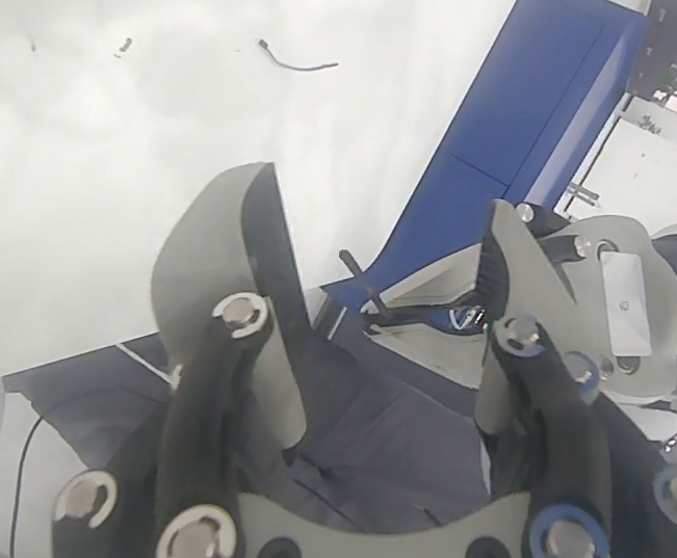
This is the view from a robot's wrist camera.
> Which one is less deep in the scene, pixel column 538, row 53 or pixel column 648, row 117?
pixel column 538, row 53
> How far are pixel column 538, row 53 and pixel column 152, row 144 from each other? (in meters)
about 0.613 meters
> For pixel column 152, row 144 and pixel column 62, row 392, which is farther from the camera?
pixel column 62, row 392
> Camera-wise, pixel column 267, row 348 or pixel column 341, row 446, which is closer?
pixel column 267, row 348
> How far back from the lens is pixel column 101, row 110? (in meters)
about 0.261 meters
